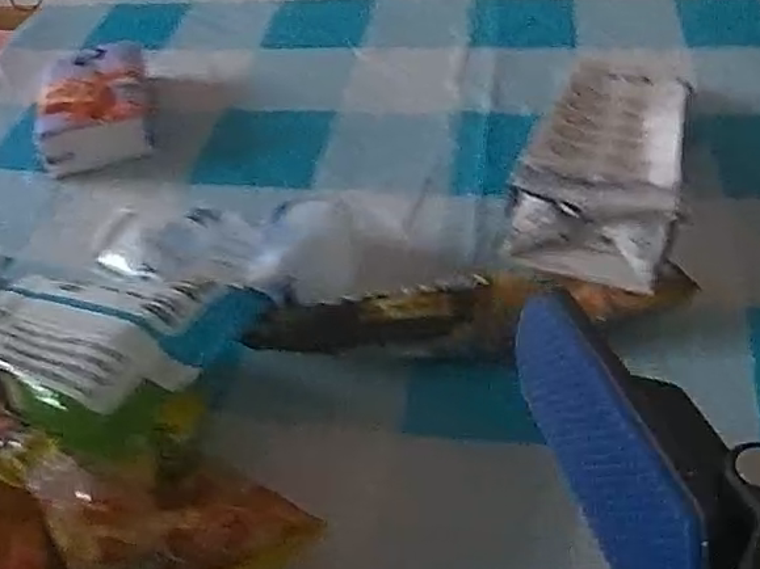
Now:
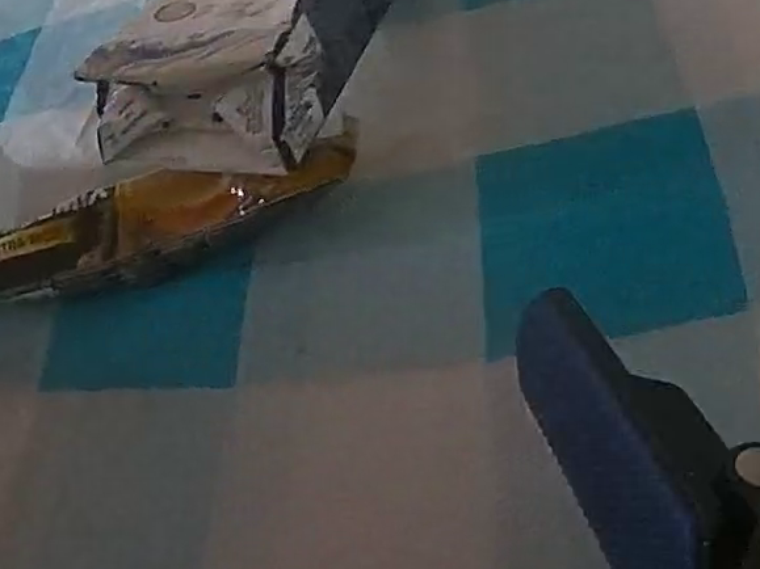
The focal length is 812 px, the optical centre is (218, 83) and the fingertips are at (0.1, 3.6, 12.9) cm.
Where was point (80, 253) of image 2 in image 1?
[455, 325]
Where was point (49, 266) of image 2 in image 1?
[427, 331]
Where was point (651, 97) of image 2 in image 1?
out of view
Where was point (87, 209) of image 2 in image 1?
[467, 290]
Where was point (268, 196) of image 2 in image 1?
[622, 307]
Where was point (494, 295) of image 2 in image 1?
out of view
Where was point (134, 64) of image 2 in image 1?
[559, 187]
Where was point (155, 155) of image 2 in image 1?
[547, 259]
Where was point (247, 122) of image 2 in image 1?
[638, 251]
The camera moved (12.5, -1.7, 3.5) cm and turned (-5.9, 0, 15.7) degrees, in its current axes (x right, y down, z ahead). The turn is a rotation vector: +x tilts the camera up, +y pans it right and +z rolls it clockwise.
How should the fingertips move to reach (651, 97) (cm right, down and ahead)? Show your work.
Same point in image 1: out of view, so can't triangulate
Depth by eye ≈ 18.0 cm
Right of the camera ≈ 10.7 cm
Down from the camera ≈ 0.4 cm
Offset = (right, down, depth) − fingertips = (10.7, 0.4, 18.0) − (0.1, 3.6, 12.9) = (10.6, -3.2, 5.1) cm
Would closing now pinch that exact spot? no
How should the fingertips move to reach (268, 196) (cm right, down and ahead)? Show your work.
Same point in image 1: (622, 307)
Lens distortion: too large to triangulate
Depth by eye ≈ 19.1 cm
Right of the camera = (x − centre x) × depth / focal length = (268 − 218) × 19.1 / 812 = 1.2 cm
Down from the camera = (y − centre y) × depth / focal length = (196 − 83) × 19.1 / 812 = 2.7 cm
Offset = (right, down, depth) − fingertips = (1.2, 2.7, 19.1) − (0.1, 3.6, 12.9) = (1.1, -0.9, 6.2) cm
Would closing now pinch that exact spot? no
